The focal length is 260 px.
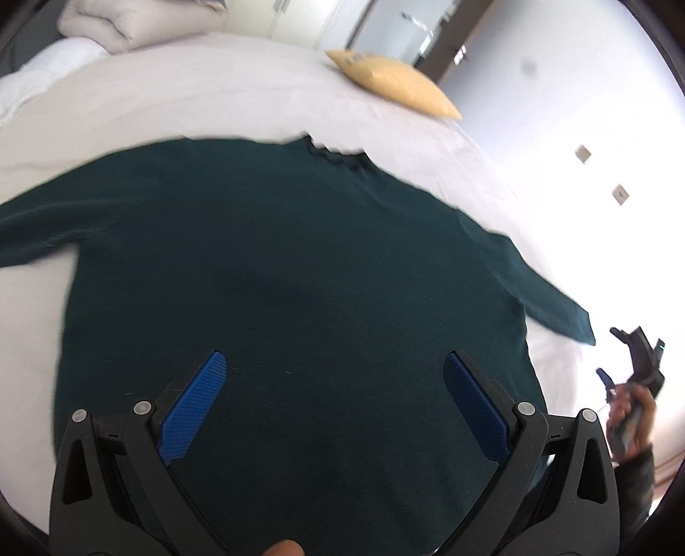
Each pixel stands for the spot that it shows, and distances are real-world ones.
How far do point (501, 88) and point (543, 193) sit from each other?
3.711 ft

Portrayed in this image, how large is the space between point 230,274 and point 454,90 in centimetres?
299.6

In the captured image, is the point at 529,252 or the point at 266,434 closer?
the point at 266,434

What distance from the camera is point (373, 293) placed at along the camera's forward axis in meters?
0.25

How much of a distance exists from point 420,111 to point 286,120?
699mm

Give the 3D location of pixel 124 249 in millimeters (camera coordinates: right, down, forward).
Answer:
(-170, -23, 162)

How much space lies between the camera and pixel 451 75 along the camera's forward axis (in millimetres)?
2049

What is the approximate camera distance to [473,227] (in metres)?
0.45

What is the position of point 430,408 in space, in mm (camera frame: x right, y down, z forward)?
(83, 115, 207)

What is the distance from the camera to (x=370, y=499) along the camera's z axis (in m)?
0.14

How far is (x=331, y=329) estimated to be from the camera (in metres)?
0.20

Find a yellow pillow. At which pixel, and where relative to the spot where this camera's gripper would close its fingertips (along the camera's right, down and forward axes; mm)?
(394, 86), offset (187, -658, 548)

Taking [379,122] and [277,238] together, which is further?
[379,122]

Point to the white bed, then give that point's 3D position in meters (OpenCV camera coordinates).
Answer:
(171,102), at (-0.306, -0.326, 0.337)

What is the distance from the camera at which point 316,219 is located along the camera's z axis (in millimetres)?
269

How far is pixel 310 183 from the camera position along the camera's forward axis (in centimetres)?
30.9

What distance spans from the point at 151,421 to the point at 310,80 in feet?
2.81

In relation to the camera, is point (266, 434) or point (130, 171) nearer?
point (266, 434)

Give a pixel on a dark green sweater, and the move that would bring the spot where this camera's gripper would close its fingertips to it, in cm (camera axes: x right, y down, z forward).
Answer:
(291, 273), offset (-3.6, -3.9, 8.3)

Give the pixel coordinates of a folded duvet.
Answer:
[128, 21]

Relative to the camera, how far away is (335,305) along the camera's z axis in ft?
0.71
